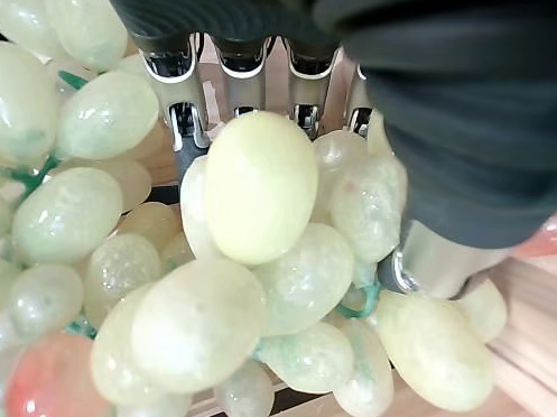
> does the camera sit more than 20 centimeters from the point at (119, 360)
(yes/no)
no
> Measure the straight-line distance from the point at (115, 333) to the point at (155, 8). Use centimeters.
7 centimeters
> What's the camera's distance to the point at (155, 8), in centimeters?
7 centimeters
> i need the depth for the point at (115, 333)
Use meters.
0.08 meters
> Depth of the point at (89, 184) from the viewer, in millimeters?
106 millimeters
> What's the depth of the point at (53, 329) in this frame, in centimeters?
9 centimeters
